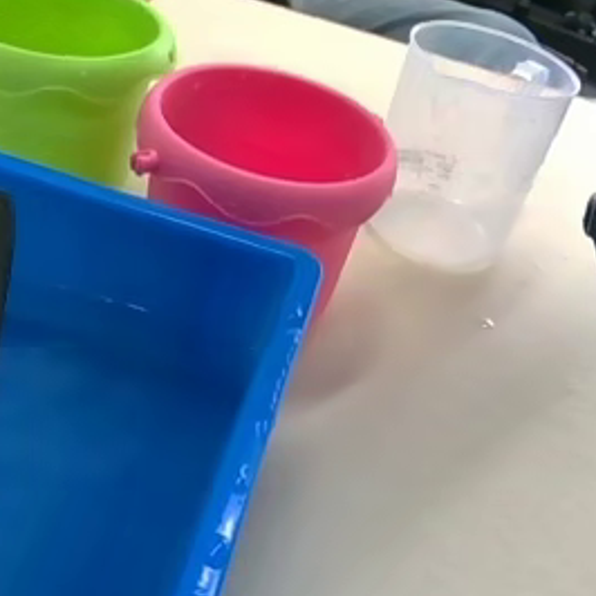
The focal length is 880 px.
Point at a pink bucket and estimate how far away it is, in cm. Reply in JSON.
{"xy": [263, 151], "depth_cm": 41.1}
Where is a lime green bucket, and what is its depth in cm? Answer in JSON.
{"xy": [52, 57], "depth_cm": 37.0}
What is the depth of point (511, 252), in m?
0.48
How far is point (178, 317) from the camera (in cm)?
32.5
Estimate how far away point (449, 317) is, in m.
0.42
